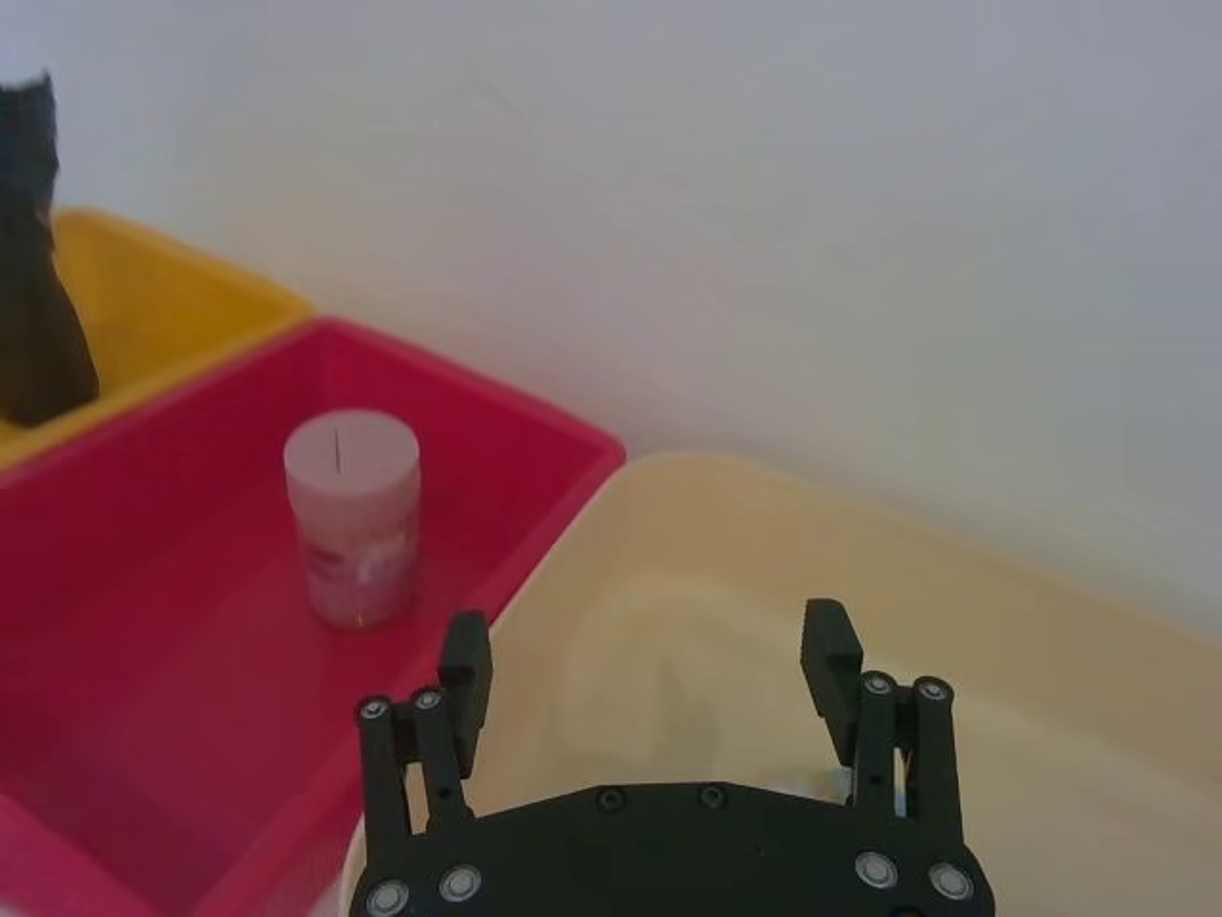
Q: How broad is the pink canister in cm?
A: My estimate is 4.6 cm.
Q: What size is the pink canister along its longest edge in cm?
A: I'd say 9.3 cm.
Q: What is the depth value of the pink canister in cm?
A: 27.7 cm.
